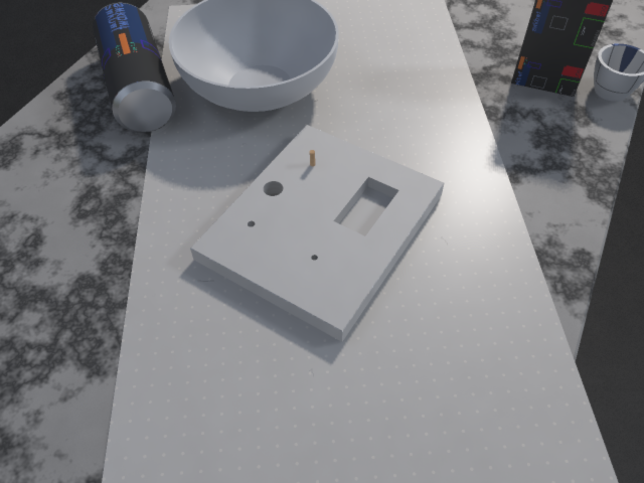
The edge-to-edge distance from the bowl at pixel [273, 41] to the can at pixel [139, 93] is 12mm.
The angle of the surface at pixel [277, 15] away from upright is 27°.
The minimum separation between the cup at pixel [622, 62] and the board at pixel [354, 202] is 193mm.
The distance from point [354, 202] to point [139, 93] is 201mm.
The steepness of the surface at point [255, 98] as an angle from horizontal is 80°.
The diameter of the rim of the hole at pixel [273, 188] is 16mm.
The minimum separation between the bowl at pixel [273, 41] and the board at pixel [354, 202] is 22mm.
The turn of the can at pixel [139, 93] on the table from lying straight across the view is 70°.
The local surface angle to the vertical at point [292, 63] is 60°.
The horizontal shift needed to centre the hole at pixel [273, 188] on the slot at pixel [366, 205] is 75mm.
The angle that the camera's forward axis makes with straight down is 37°.
